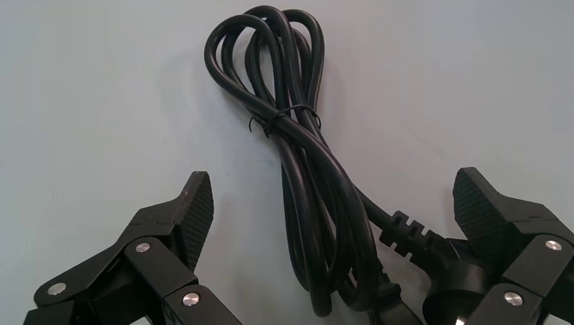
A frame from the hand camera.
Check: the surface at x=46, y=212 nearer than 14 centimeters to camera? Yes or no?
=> no
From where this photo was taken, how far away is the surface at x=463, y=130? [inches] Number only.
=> 6.8
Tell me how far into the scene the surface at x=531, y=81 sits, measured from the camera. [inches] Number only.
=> 7.0
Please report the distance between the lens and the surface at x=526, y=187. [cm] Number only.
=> 15.8
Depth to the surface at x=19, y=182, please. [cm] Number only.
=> 20.8
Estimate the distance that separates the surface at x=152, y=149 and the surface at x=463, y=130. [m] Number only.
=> 0.157
